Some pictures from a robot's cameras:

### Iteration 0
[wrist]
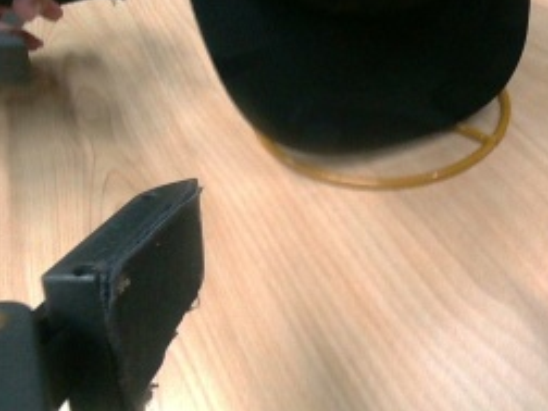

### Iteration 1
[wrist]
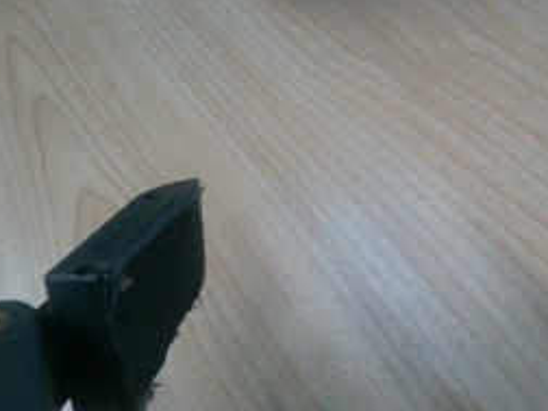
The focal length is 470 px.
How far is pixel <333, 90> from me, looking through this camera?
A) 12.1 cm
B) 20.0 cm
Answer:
B
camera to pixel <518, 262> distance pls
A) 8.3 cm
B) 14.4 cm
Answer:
B
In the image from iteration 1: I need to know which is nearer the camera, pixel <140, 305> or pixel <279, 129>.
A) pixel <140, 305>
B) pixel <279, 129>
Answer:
A
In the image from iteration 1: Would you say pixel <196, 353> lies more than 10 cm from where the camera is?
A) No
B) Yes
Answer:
B
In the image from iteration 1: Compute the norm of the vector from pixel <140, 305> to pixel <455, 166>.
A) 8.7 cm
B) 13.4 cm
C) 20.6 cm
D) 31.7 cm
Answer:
B
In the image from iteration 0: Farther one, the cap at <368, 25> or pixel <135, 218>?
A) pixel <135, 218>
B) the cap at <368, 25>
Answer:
B
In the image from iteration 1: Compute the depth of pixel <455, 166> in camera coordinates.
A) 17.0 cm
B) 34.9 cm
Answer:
A
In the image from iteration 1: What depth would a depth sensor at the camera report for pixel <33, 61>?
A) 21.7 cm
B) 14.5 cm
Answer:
A
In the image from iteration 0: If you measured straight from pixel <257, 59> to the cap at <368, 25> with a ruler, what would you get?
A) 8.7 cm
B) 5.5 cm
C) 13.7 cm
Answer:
B
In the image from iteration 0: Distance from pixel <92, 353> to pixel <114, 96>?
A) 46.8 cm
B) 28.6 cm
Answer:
B
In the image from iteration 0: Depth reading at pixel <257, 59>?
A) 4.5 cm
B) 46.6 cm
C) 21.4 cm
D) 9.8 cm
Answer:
C
